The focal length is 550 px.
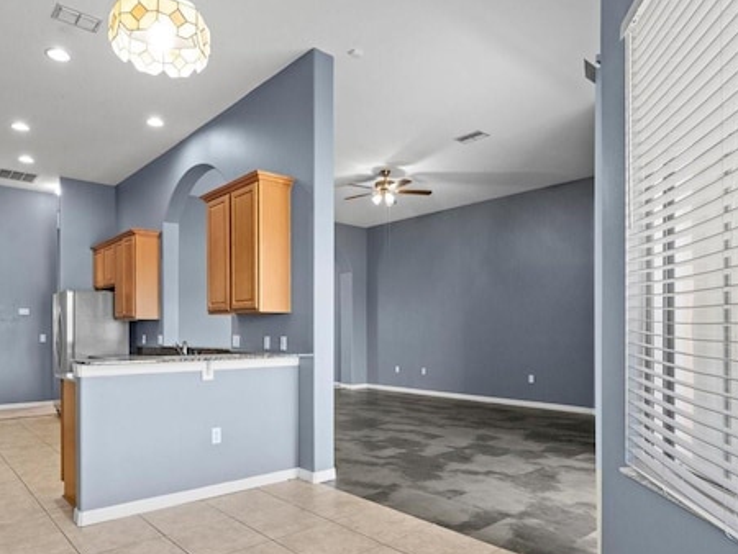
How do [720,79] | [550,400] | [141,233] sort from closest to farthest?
[720,79], [141,233], [550,400]

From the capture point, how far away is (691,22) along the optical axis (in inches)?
69.9

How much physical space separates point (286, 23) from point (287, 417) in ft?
9.53

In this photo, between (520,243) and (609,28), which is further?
(520,243)

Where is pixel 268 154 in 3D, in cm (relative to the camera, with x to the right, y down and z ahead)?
(-89, -105, 477)

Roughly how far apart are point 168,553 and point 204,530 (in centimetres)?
35

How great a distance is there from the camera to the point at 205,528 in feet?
10.2

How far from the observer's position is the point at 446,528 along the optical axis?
3.22m

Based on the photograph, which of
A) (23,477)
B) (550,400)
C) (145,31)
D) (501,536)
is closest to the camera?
(145,31)

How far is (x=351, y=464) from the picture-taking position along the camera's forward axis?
470cm

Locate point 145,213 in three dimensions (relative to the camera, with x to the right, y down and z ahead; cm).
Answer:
(-294, -82, 700)

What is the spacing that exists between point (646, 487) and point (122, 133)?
589 cm

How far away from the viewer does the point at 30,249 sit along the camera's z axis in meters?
8.09

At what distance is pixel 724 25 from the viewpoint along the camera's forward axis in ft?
5.23

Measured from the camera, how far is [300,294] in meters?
4.36

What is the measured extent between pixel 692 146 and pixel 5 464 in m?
5.45

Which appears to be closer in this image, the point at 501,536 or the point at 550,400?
the point at 501,536

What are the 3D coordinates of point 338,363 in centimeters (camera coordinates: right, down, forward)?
(-66, 183, 1137)

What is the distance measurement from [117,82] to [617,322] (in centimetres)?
446

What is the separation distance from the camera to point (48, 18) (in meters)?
3.79

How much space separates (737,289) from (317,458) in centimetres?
322

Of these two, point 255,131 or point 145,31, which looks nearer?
point 145,31

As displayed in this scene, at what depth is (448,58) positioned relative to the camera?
4.58 metres
